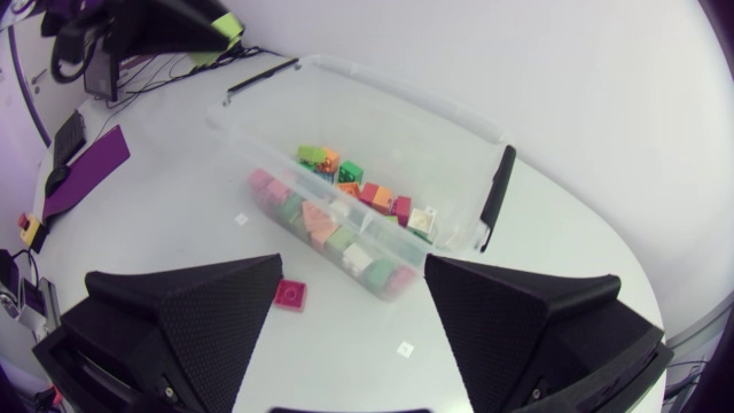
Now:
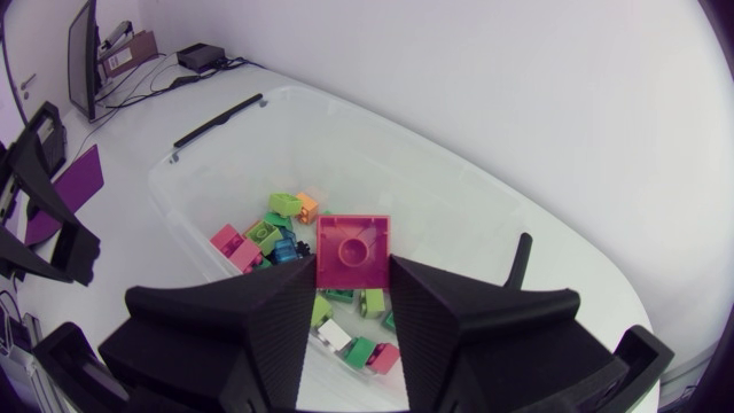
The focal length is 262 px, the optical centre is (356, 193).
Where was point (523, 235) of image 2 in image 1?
[507, 148]
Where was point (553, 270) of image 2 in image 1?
[549, 223]
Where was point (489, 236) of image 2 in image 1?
[483, 165]
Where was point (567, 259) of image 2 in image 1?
[562, 217]
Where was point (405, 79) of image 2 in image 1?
[410, 61]
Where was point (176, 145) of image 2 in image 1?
[230, 90]
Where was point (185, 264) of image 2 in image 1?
[216, 212]
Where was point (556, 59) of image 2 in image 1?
[540, 38]
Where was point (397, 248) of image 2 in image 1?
[408, 191]
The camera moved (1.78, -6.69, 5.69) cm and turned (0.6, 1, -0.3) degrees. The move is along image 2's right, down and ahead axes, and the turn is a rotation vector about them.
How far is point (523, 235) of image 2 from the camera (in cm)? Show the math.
In image 1: (507, 148)
Lens distortion: too large to triangulate
Estimated depth ≈ 15.5 cm
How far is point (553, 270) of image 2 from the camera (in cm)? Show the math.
In image 1: (549, 223)
Lens distortion: too large to triangulate
Estimated depth ≈ 33.4 cm
